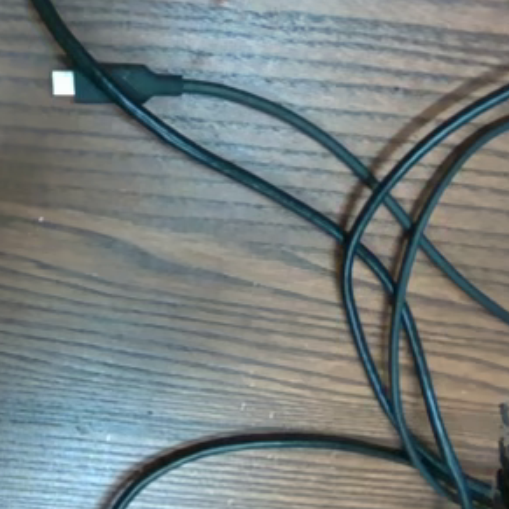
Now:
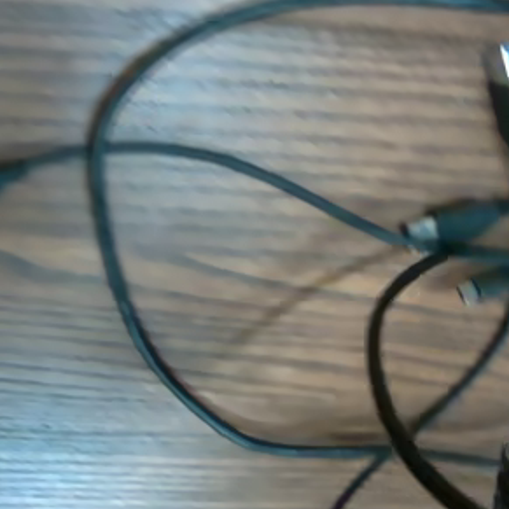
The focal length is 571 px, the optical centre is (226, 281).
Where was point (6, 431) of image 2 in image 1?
[111, 414]
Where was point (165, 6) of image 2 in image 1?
[299, 7]
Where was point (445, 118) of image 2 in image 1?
out of view
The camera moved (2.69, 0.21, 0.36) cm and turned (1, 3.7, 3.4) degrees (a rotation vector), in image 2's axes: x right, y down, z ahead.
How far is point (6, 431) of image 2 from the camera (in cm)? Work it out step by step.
In image 1: (111, 414)
Lens distortion: small
With the camera's turn undone = (111, 414) rotated by (-1, -3.7, -3.4) degrees = (80, 434)
Shift in x = 80 - 6 = 74 px
Pixels from centre = 80 - 226 = -146 px
Depth = (focal length · move right - pixels from centre · move ahead) / shift = (571 · 2.69 - (-146) · 0.36) / 74 = (1535.99 - (-52.56)) / 74 = 1588.55 / 74 = 21.5 cm
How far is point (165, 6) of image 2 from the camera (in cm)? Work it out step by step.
In image 1: (299, 7)
Lens distortion: small
With the camera's turn undone = (299, 7) rotated by (-1, -3.7, -3.4) degrees = (246, 18)
Shift in x = 246 - 165 = 81 px
Pixels from centre = 246 - 226 = 20 px
Depth = (focal length · move right - pixels from centre · move ahead) / shift = (571 · 2.69 - 20 · 0.36) / 81 = (1535.99 - 7.2) / 81 = 1528.79 / 81 = 18.9 cm
